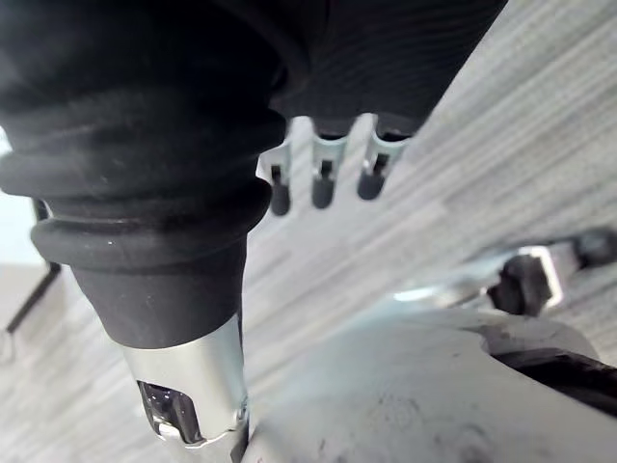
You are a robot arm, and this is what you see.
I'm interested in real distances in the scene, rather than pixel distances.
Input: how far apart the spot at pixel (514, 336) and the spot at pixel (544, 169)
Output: about 16.2 inches
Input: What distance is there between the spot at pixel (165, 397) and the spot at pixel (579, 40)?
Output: about 26.0 inches
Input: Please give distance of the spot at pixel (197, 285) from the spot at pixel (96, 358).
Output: about 46.6 inches
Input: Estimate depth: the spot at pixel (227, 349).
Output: about 2.8 inches
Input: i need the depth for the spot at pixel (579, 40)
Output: about 16.5 inches
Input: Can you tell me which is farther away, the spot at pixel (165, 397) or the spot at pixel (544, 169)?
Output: the spot at pixel (544, 169)
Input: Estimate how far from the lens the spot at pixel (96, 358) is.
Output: about 38.1 inches
